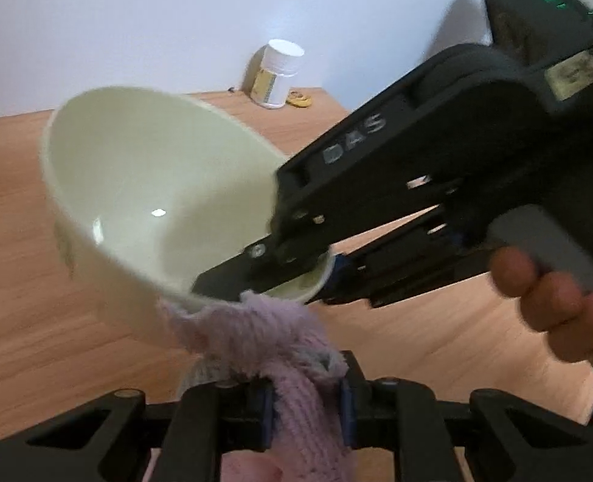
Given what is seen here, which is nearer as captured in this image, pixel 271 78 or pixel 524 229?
pixel 524 229

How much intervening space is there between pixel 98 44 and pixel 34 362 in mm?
281

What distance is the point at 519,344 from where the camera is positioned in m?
0.350

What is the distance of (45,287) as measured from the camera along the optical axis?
24.2 cm

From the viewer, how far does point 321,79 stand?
0.557m

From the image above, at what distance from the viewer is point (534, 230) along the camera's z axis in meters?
0.133

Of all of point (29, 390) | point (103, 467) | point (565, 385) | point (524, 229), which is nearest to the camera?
point (103, 467)

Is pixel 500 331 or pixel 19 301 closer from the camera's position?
pixel 19 301

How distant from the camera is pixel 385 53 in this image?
0.583m

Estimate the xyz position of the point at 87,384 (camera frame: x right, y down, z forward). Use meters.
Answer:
(-0.110, 0.074, 0.210)

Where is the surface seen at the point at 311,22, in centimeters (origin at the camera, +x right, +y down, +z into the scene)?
(1.5, -25.0, 47.6)

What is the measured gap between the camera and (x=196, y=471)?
0.064 m

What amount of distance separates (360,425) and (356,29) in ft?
1.746

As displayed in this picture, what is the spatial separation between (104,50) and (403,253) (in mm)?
338

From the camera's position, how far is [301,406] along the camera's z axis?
10.7 cm

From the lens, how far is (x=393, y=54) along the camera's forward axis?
0.596 meters

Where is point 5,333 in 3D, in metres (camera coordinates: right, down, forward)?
(-0.163, 0.050, 0.212)

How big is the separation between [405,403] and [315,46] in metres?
0.496

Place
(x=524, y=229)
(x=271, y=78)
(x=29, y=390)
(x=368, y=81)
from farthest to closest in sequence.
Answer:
(x=368, y=81) > (x=271, y=78) > (x=29, y=390) > (x=524, y=229)

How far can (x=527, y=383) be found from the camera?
32.7 cm

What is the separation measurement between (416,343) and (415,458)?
0.252 meters

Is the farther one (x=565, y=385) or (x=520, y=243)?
(x=565, y=385)

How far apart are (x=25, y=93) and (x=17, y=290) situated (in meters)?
0.204
